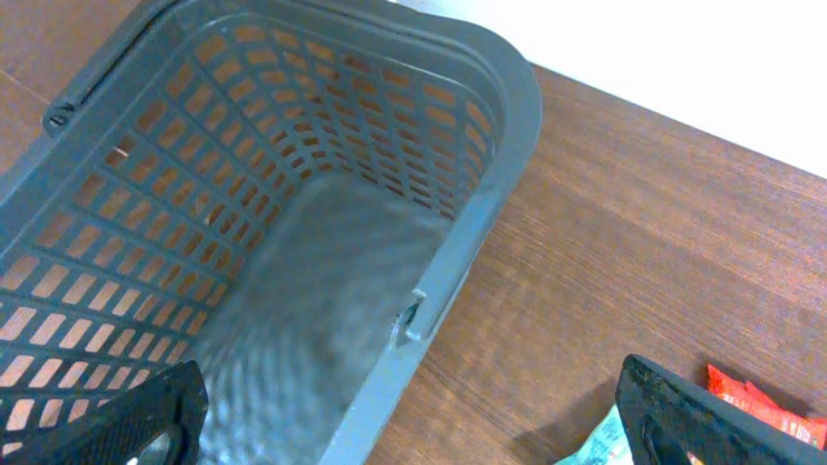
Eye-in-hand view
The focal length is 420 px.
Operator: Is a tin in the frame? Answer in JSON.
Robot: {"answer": false}
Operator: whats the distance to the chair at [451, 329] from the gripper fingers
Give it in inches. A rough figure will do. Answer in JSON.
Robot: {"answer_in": null}
Operator: Work out how the tool tip must move in its own frame to touch the grey plastic basket at [498, 168]. Give it in inches. A rough figure will do. Answer in JSON. Count right and down and forward as positive.
Robot: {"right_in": 2, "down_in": 0, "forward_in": 5}
